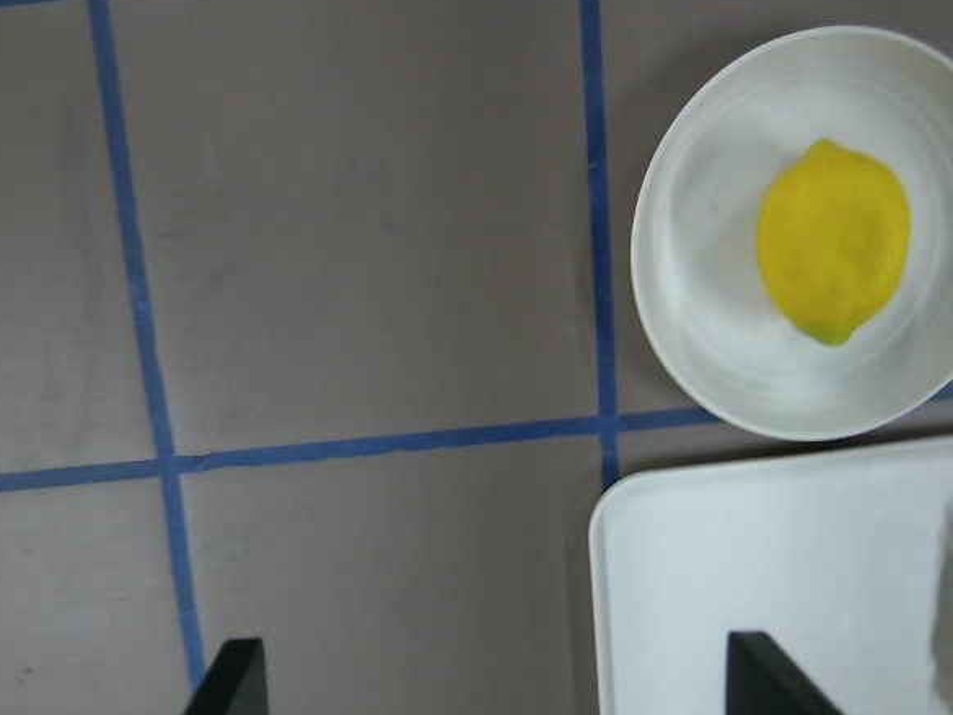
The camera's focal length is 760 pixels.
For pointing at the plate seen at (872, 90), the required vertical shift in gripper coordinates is up.
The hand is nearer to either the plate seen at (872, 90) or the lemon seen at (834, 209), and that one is the lemon.
